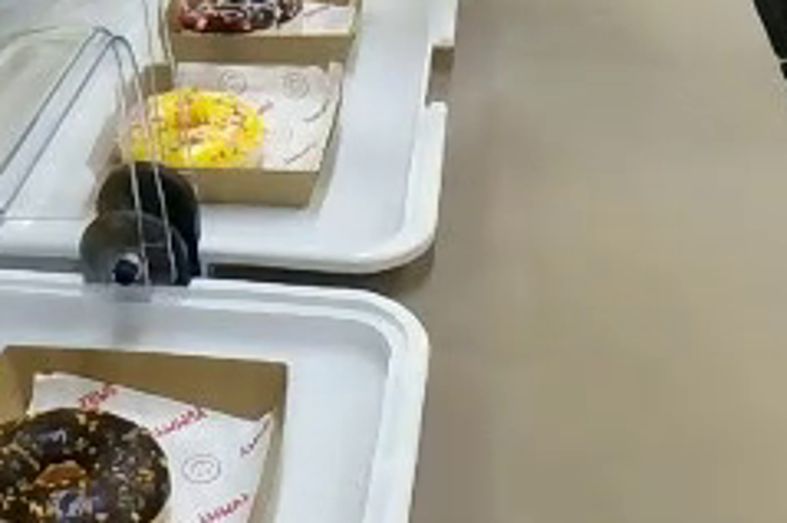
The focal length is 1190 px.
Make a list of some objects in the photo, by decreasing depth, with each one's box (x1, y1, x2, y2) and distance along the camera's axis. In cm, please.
1. yellow donut: [125, 89, 263, 171], 71.3 cm
2. cardboard box: [99, 66, 342, 207], 68.8 cm

